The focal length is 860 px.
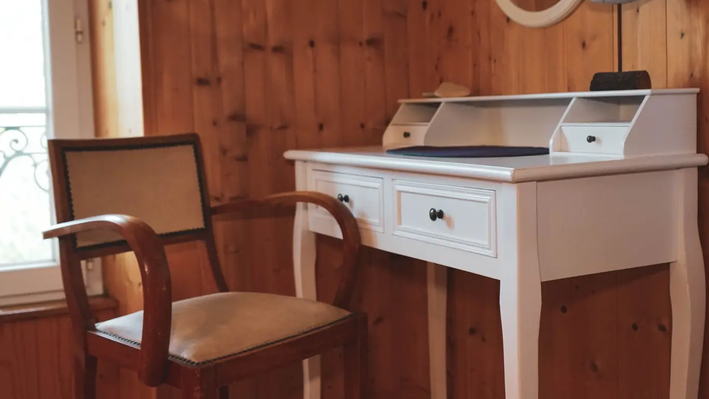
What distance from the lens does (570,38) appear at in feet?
6.80

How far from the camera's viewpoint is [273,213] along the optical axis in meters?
2.54

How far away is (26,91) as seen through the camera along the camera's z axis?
250cm

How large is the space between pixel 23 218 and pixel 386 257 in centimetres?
108

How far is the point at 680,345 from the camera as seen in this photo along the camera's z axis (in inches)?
69.2

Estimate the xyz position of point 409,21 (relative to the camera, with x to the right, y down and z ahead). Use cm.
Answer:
(17, -55, 267)

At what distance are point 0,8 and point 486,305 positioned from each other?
5.33 ft

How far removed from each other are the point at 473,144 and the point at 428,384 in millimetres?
834

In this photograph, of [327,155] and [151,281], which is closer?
[151,281]

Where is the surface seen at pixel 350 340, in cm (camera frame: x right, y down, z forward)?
(-1, 32, 195)

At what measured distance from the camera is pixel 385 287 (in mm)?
2698

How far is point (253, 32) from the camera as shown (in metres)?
2.47

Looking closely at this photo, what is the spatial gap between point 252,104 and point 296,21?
28 cm

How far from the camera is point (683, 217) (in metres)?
1.75

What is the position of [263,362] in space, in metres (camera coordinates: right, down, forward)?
(-0.18, 0.33, 1.76)

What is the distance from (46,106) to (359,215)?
1053mm

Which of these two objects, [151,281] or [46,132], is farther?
[46,132]

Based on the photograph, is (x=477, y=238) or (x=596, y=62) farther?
(x=596, y=62)

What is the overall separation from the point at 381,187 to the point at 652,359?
72 cm

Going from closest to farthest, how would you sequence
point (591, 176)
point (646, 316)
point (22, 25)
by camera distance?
1. point (591, 176)
2. point (646, 316)
3. point (22, 25)

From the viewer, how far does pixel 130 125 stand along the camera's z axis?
7.90ft

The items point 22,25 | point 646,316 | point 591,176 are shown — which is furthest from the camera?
point 22,25

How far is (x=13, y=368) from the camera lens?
2434 millimetres
